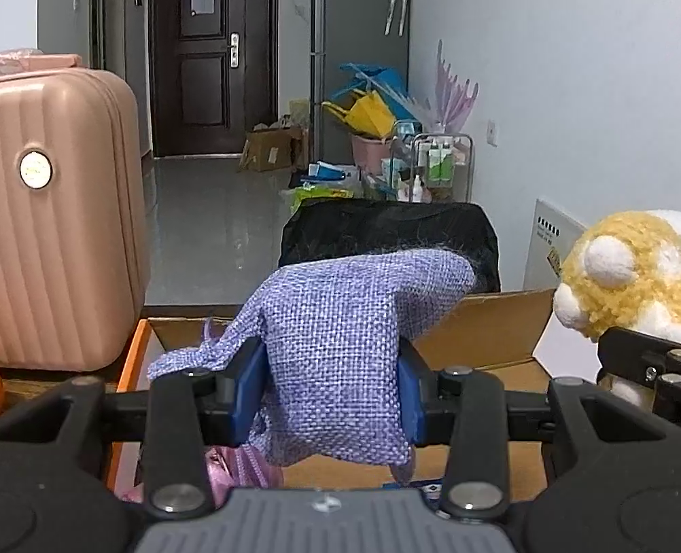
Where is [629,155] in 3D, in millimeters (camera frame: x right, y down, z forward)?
(653, -255, 988)

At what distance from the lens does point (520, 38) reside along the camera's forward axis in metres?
1.42

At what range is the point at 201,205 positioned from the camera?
3.30 meters

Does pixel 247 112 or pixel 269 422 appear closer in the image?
pixel 269 422

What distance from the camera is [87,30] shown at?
8.650 feet

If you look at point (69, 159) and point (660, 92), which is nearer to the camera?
point (69, 159)

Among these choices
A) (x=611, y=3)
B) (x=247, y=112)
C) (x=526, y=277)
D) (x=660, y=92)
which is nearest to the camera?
(x=660, y=92)

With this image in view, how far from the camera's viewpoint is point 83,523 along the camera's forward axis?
5.2cm

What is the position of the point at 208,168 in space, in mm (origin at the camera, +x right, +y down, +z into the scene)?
(-1118, -904, 4131)

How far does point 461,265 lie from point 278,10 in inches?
178.59

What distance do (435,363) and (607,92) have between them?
0.99m

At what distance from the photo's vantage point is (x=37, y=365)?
0.35 meters

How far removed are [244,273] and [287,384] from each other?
2336 millimetres

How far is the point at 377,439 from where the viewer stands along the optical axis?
0.13 m

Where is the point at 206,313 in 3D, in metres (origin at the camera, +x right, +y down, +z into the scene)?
(-0.119, 0.034, 0.443)

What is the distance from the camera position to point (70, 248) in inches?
12.39

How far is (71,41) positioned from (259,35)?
6.766 ft

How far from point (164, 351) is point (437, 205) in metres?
0.91

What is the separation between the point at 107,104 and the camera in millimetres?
315

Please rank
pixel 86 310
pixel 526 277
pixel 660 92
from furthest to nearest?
pixel 526 277 → pixel 660 92 → pixel 86 310

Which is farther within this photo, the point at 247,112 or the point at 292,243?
the point at 247,112

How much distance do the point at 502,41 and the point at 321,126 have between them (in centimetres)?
145.3

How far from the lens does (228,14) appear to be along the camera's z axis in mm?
3975
